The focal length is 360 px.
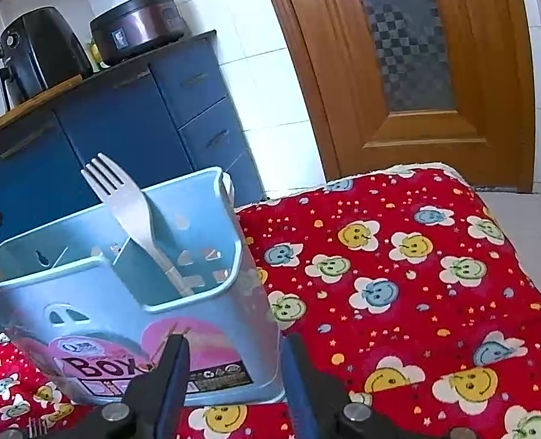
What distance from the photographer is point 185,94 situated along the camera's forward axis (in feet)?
3.723

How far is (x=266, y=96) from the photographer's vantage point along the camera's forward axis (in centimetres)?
137.0

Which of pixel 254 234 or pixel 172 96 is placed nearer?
pixel 254 234

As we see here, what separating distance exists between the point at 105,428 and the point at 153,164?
1.001 m

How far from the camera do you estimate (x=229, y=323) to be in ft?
0.576

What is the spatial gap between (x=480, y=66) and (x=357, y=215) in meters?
1.060

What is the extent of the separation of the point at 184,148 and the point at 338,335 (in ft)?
3.240

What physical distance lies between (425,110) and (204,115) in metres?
0.794

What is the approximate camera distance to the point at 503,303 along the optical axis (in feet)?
0.710

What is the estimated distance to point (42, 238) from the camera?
0.223m

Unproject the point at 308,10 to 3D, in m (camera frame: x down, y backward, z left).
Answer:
(-0.731, -1.110, -0.149)

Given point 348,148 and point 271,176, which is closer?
point 348,148

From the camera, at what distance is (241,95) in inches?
55.00

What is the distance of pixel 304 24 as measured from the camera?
1143 mm

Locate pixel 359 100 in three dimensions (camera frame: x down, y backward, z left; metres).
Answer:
(-0.440, -1.255, -0.331)

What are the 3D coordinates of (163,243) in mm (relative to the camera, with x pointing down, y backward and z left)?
(14, -212, 65)

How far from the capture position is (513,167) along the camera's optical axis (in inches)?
44.98

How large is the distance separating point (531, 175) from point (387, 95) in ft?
2.118

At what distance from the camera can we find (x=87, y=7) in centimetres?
128.8

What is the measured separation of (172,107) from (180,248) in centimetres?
96.6

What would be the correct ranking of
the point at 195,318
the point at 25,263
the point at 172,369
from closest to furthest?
the point at 172,369, the point at 195,318, the point at 25,263

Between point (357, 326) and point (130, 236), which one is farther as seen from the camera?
point (357, 326)

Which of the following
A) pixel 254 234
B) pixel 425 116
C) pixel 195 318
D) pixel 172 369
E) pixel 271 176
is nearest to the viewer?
pixel 172 369
